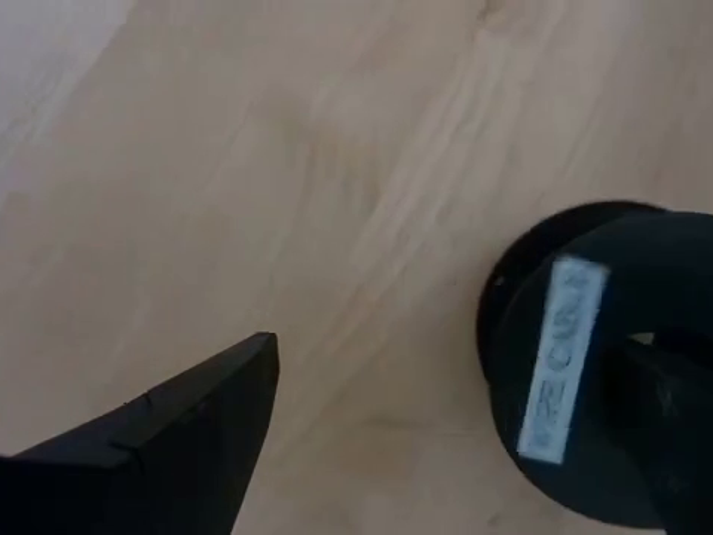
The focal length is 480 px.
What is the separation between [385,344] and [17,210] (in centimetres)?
10.3

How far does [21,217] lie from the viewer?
0.433 ft

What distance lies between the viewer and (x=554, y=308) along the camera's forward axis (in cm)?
9.1

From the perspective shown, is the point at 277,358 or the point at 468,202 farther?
the point at 468,202

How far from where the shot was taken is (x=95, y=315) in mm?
130

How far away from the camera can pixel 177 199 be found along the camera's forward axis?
0.438ft

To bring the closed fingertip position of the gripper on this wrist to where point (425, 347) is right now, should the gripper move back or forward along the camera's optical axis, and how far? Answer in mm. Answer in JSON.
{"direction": "forward", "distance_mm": 23}

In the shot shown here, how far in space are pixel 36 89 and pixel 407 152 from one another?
0.102m

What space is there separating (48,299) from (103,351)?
0.020m

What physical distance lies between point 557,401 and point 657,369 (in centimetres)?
1.9

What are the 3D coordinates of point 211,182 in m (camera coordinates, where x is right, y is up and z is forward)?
(-0.039, 0.023, 0.134)

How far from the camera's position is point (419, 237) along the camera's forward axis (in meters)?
0.134

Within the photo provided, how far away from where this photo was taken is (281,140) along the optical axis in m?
0.136

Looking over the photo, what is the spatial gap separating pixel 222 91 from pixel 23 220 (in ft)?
0.204

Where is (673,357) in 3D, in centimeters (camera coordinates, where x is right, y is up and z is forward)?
(5.9, -1.7, 8.5)

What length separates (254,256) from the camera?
0.435 feet

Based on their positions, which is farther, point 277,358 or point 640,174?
point 640,174

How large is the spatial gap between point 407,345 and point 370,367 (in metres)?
0.012

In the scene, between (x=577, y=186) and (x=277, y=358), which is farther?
(x=577, y=186)

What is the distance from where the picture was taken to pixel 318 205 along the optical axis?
13.4cm

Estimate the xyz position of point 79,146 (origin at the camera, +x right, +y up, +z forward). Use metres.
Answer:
(-0.074, 0.032, 0.134)

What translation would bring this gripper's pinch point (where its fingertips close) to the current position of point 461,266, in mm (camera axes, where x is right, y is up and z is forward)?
(11, 20, 26)

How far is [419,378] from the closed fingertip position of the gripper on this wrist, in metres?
0.024

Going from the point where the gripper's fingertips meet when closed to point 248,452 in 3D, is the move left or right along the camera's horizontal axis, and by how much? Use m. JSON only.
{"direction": "left", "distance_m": 0.038}

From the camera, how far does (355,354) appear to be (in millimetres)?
131
